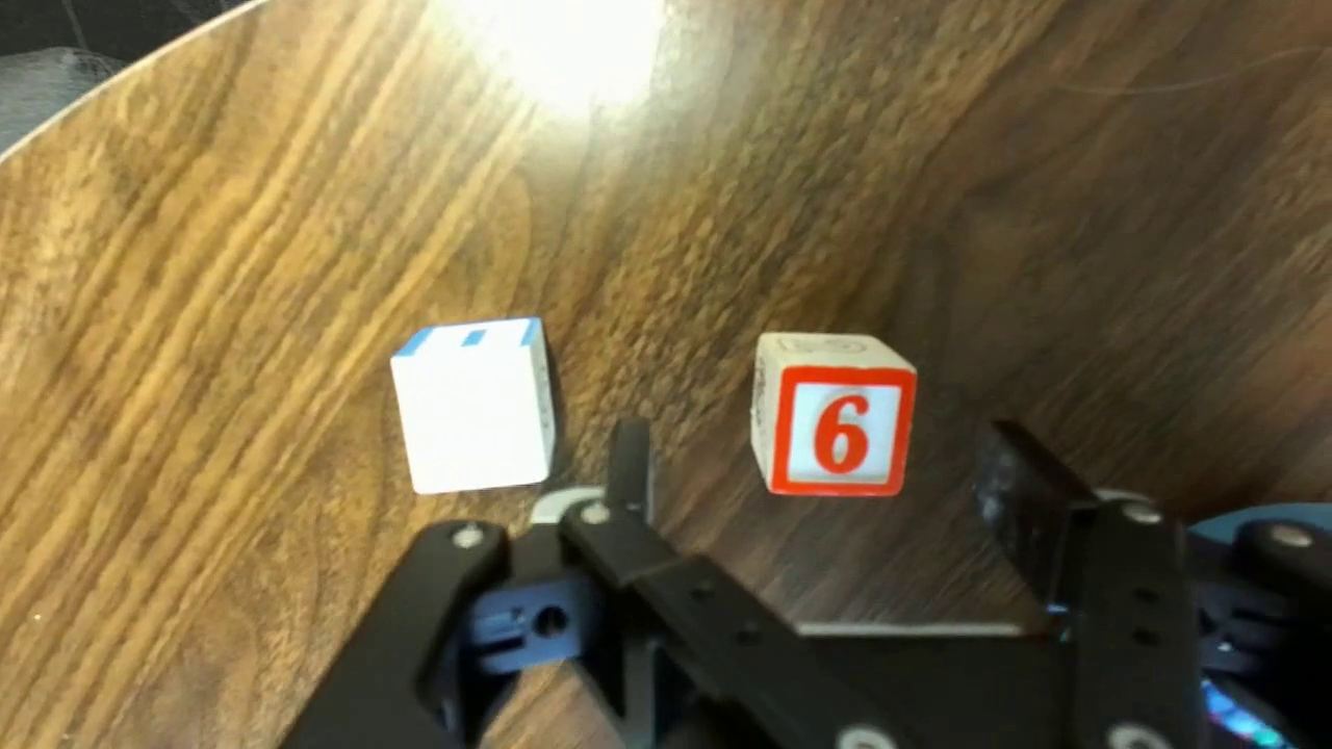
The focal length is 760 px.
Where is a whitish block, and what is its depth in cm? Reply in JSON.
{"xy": [478, 411], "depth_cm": 16.0}
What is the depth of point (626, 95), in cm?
17.2
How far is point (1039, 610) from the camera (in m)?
0.215
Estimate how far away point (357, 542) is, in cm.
20.1
